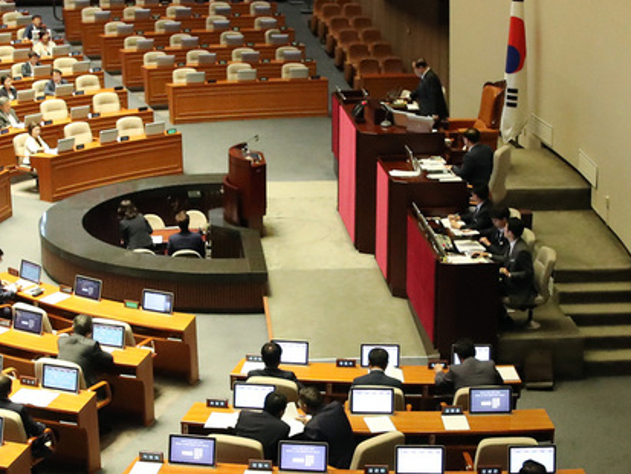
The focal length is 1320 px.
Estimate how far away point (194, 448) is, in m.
8.47
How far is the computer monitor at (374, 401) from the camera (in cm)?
944.5
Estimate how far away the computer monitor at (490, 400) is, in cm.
958.6
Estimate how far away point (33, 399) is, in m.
9.81
